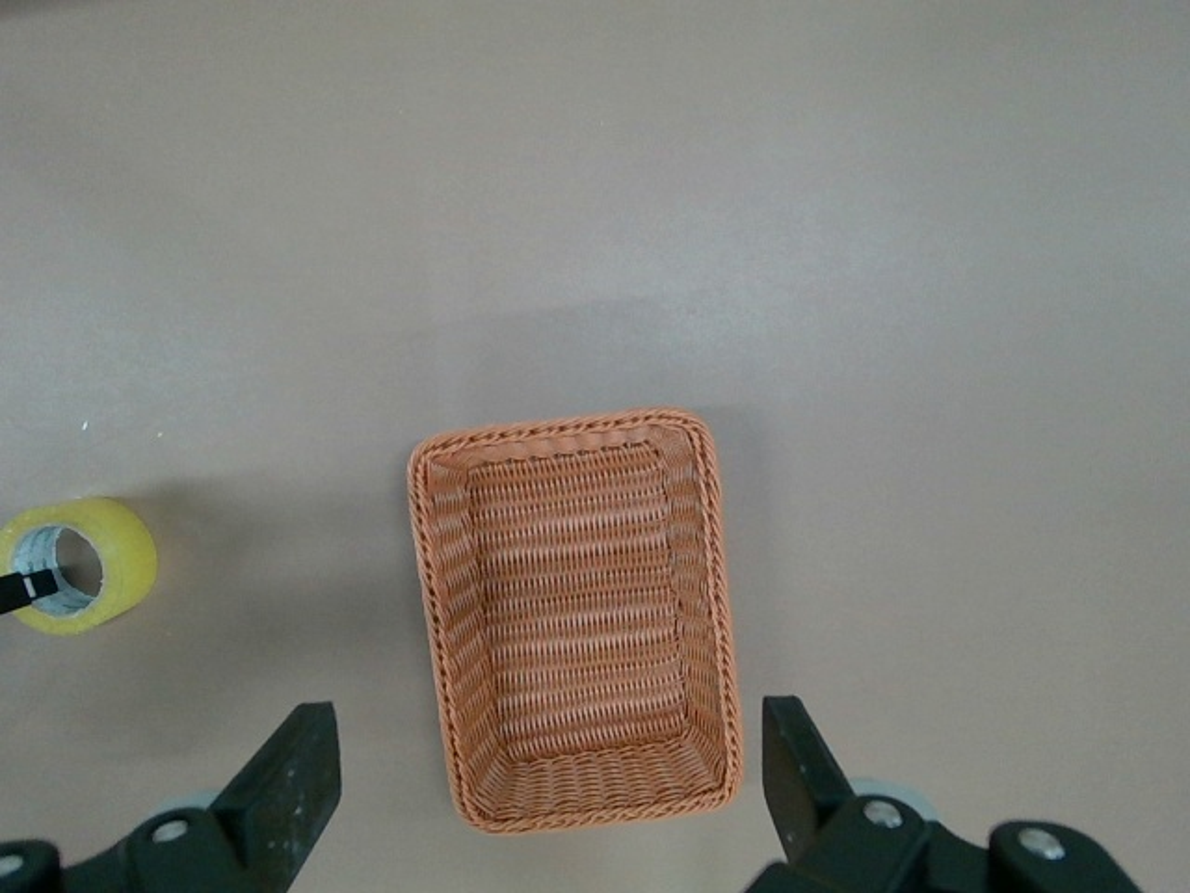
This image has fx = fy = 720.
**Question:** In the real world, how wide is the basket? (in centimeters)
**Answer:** Around 23.6 centimeters

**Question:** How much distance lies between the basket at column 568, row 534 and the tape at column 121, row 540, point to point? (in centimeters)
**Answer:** Around 37.8 centimeters

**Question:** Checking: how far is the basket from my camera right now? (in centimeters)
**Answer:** Around 62.0 centimeters

